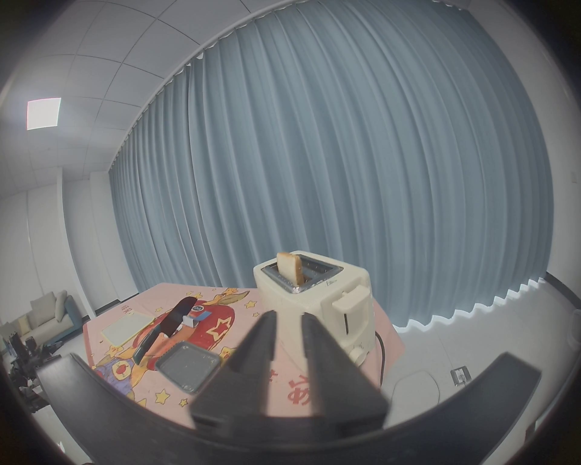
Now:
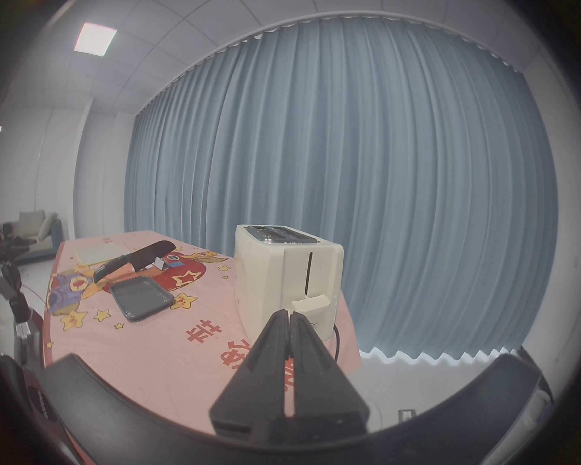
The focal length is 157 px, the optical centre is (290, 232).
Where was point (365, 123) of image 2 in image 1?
[335, 110]
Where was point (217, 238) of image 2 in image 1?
[228, 268]
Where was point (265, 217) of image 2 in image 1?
[267, 233]
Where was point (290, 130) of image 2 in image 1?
[263, 140]
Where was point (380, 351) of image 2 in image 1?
[416, 321]
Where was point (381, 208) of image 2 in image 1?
[377, 189]
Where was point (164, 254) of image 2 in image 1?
[189, 310]
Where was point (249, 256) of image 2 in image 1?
[286, 313]
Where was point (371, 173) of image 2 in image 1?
[357, 157]
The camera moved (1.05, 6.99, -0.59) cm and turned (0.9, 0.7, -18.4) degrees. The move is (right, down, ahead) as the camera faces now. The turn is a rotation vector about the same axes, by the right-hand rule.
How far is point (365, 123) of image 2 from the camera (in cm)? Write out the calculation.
Match in image 1: (335, 110)
Lens distortion: too large to triangulate
Depth ≈ 76.9 cm
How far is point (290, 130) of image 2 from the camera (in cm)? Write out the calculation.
Match in image 1: (263, 140)
Lens distortion: too large to triangulate
Depth ≈ 94.0 cm
